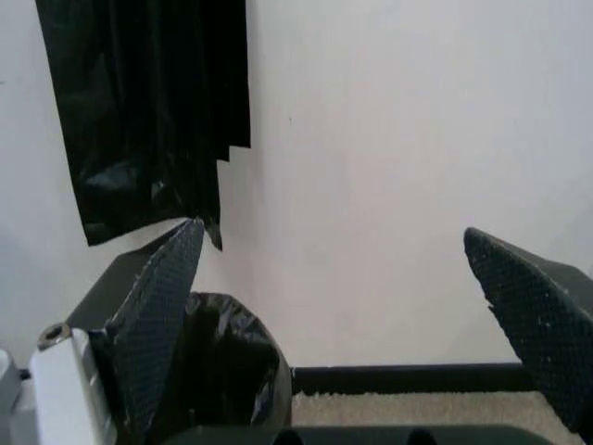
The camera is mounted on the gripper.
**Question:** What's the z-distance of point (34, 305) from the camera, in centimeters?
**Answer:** 61.7 centimeters

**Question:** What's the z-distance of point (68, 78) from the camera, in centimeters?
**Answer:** 41.6 centimeters

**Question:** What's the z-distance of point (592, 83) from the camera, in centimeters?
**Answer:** 50.1 centimeters

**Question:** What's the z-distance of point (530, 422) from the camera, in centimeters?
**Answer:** 60.3 centimeters

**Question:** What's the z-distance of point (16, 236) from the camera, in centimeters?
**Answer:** 58.0 centimeters

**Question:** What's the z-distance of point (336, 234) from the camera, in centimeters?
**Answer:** 57.6 centimeters

